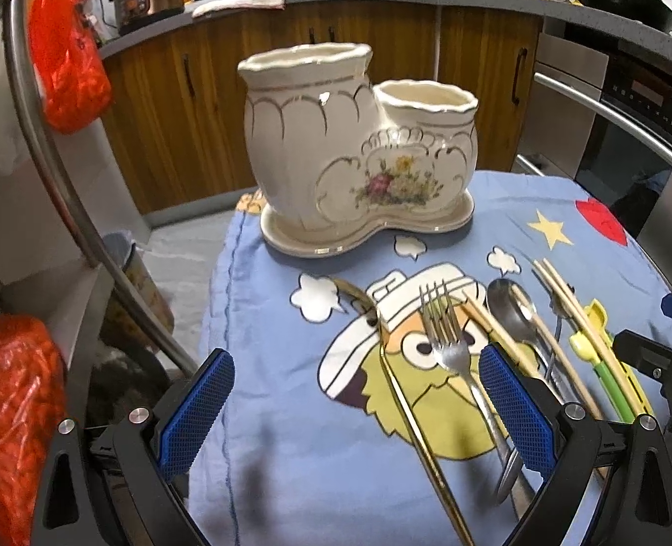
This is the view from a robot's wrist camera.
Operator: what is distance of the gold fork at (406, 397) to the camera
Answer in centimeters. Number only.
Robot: 16.3
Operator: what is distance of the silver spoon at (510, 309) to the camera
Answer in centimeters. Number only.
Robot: 18.6
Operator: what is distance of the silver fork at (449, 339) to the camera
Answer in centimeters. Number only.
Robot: 18.7
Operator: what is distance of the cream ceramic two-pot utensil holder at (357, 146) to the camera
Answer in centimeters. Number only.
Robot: 17.0
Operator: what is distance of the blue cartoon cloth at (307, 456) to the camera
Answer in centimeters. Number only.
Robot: 14.3
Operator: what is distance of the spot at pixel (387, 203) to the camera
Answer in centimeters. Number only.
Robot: 22.2
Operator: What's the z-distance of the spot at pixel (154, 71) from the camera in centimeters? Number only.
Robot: 68.1
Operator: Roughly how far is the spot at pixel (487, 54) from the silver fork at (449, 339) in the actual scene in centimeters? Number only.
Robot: 81.7
